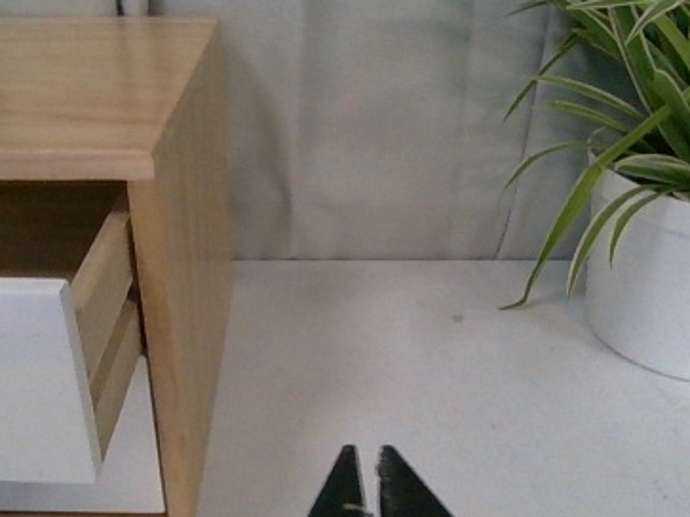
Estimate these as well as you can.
[request] What depth would a depth sensor at the camera report for the surface at x=381, y=299? (Unit: centimetres) Answer in JSON.
[reply] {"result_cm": 59.1}
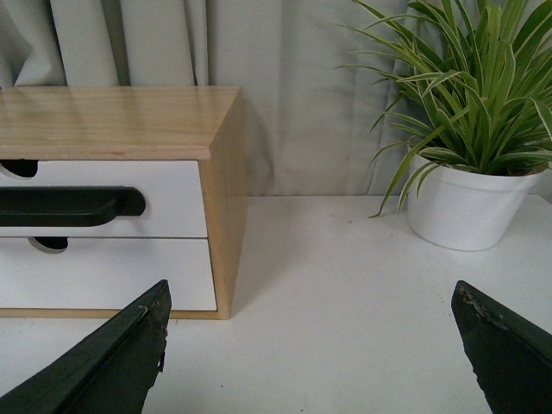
[request] What depth would a depth sensor at the camera report for the surface at x=396, y=135? (Unit: centimetres) Answer in JSON.
[reply] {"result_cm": 57.3}
